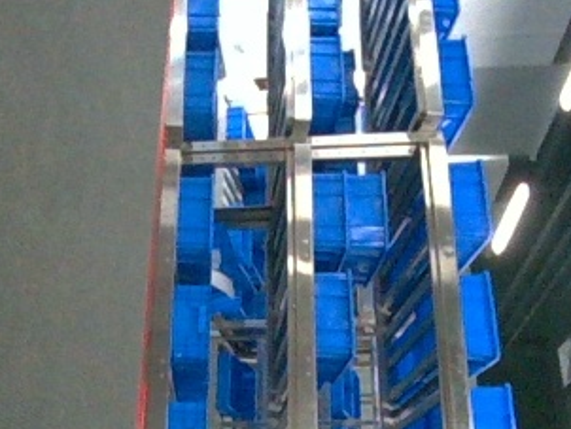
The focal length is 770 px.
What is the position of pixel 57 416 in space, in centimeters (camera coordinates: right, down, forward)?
(-13.3, 11.8, 42.7)

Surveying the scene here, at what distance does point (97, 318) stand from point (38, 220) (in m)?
0.130

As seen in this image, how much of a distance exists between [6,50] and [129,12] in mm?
323

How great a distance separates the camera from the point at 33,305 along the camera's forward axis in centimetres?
40.4

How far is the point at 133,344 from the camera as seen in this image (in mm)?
626

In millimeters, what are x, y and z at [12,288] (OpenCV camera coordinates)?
(-139, 37, 376)

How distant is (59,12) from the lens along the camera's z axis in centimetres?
50.1

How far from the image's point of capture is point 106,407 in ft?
1.758

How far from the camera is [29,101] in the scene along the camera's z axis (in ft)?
1.410

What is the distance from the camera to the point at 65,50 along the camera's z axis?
1.663ft

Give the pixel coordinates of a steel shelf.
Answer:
[294, 206]

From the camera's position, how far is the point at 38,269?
0.416 metres

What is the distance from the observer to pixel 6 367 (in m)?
0.361
